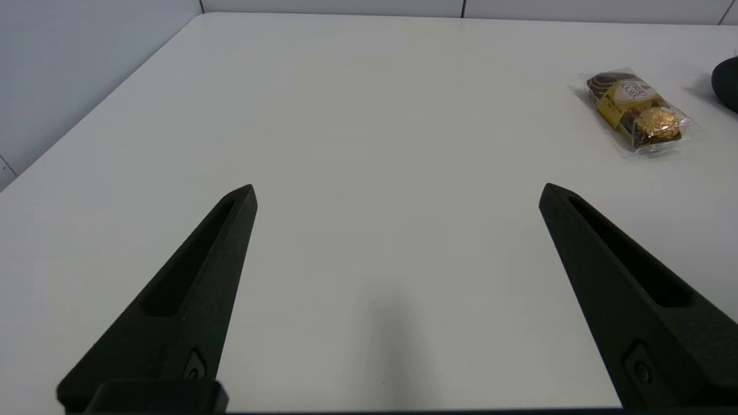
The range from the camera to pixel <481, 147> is 33.0 cm.
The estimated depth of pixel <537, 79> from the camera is 43.0 cm.
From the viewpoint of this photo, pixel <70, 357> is 19.5 cm away.
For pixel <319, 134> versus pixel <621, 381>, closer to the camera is pixel <621, 381>.
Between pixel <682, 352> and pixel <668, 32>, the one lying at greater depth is pixel <668, 32>.
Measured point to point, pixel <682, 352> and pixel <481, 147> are 28.1 cm apart.
